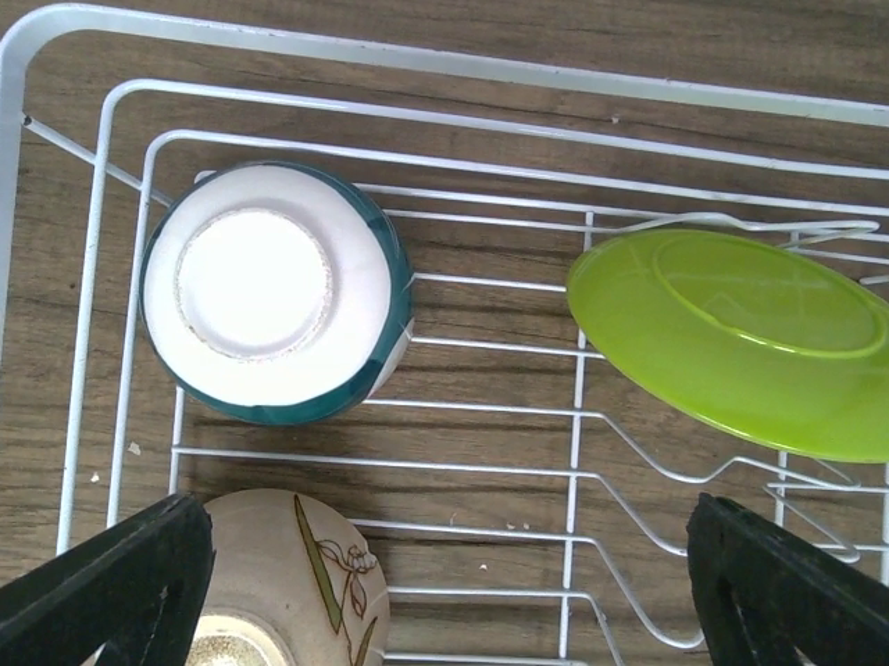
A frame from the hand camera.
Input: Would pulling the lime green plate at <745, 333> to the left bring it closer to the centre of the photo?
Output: yes
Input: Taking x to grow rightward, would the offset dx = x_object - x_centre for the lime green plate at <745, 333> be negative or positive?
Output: positive
